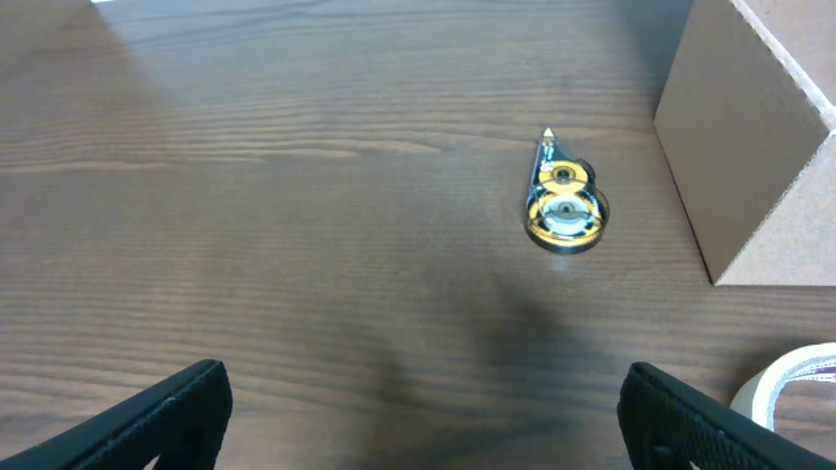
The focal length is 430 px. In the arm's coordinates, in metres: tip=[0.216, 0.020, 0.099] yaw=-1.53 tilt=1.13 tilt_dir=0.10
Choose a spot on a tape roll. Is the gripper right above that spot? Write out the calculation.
Tape roll: at (805, 364)
Going straight down, the gripper lands: below the image
Error right in the image ≈ 0.144 m
Error up in the image ≈ 0.032 m
Image right, in the arm's axes = (cos(yaw), sin(yaw)) = (cos(-1.53), sin(-1.53)) = (0.041, -0.999)
Image up, in the arm's axes = (-sin(yaw), cos(yaw)) = (0.999, 0.041)
Move = error right × image right + error up × image up = 0.144 × (0.041, -0.999) + 0.032 × (0.999, 0.041) = (0.038, -0.143) m
Goal = tip + move = (0.216, 0.020) + (0.038, -0.143) = (0.254, -0.123) m
Length of the move = √(0.038² + (-0.143)²) = 0.148 m
Lined up (within 0.02 m)? 0.148 ≥ 0.02, so no
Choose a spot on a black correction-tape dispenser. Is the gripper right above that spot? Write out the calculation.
Black correction-tape dispenser: at (567, 208)
Going straight down, the gripper lands: below the image
Error right in the image ≈ 0.073 m
Error up in the image ≈ 0.132 m
Image right, in the arm's axes = (cos(yaw), sin(yaw)) = (cos(-1.53), sin(-1.53)) = (0.041, -0.999)
Image up, in the arm's axes = (-sin(yaw), cos(yaw)) = (0.999, 0.041)
Move = error right × image right + error up × image up = 0.073 × (0.041, -0.999) + 0.132 × (0.999, 0.041) = (0.135, -0.068) m
Goal = tip + move = (0.216, 0.020) + (0.135, -0.068) = (0.351, -0.048) m
Length of the move = √(0.135² + (-0.068)²) = 0.151 m
Lined up (within 0.02 m)? 0.151 ≥ 0.02, so no
